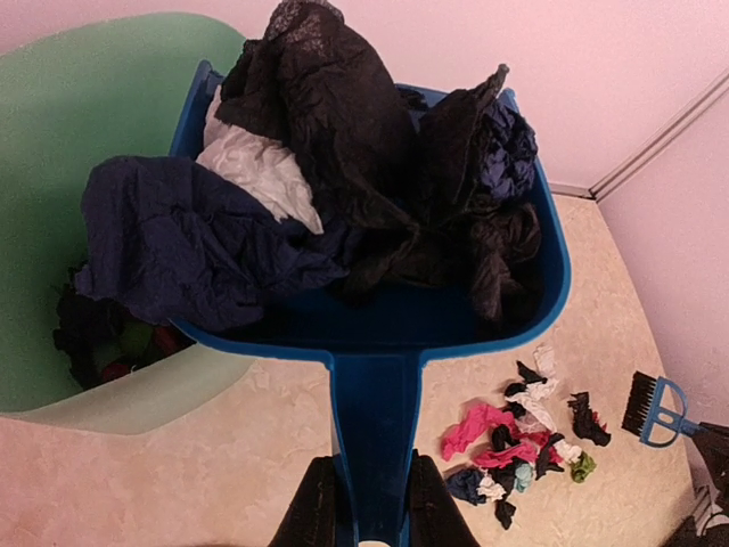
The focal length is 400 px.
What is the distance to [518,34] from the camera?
1.347 feet

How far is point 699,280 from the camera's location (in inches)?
24.64

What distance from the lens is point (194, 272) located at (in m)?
0.091

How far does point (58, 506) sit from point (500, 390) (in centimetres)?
50.8

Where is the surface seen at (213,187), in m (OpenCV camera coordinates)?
(-0.038, -0.022, 0.094)

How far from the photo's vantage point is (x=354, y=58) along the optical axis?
9.5 cm

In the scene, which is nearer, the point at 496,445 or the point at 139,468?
the point at 139,468

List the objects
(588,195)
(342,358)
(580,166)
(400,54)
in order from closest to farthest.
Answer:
1. (342,358)
2. (400,54)
3. (580,166)
4. (588,195)

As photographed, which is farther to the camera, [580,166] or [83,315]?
[580,166]

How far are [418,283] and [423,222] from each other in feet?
0.061

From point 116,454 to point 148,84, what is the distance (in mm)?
309

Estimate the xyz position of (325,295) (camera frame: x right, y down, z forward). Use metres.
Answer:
(-0.012, 0.006, 0.118)

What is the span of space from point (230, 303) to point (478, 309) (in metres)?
0.066

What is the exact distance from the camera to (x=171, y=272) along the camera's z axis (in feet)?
0.289

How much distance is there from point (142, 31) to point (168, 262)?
0.680 ft

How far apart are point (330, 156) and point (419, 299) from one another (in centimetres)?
5.0

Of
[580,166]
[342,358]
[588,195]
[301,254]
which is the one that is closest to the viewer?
[342,358]

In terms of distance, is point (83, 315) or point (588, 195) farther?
point (588, 195)

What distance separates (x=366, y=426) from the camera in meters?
0.082

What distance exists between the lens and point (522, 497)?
41.7 cm

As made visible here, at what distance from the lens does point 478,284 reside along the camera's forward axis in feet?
0.353

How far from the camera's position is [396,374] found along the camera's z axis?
0.085 meters

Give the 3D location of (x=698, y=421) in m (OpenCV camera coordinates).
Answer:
(0.711, 0.313, 0.611)
